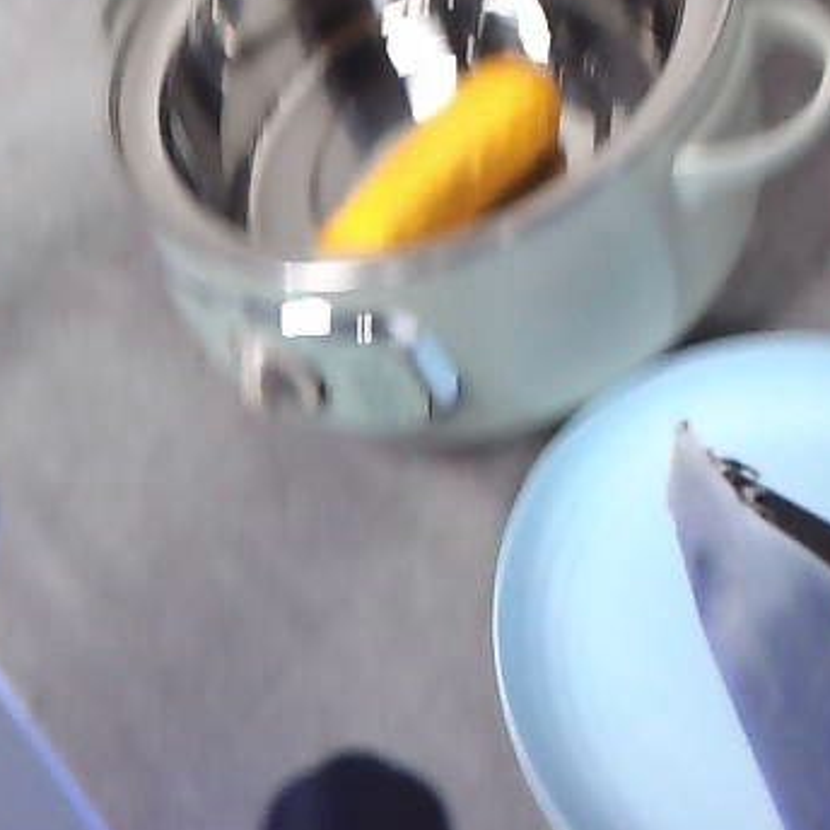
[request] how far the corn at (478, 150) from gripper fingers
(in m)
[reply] The fingertips are 0.301m from the corn at (478, 150).
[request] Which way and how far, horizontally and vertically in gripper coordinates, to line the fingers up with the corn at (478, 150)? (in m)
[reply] Move the gripper 0.055m to the right and 0.038m down.
